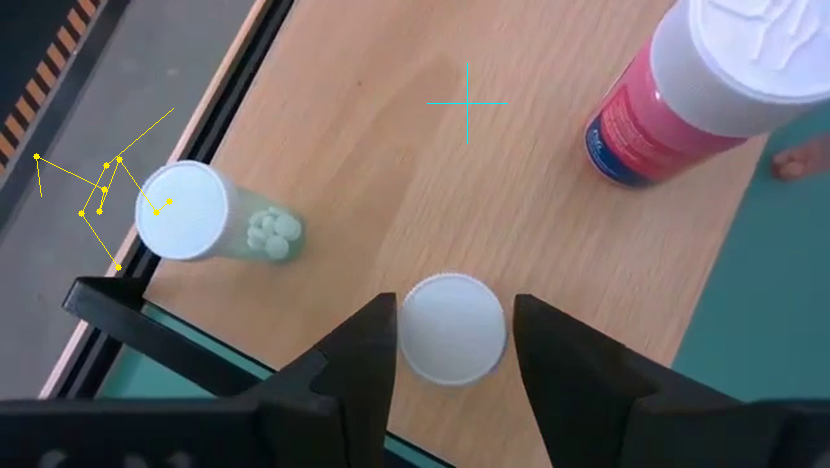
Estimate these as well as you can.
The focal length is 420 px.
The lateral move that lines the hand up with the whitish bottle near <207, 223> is 6.6 centimeters to the left.
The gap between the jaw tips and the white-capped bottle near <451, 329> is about 1.3 centimeters.
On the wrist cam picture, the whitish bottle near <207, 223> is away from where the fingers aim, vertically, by 2.1 centimeters up.
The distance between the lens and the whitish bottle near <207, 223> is 11.1 centimeters.
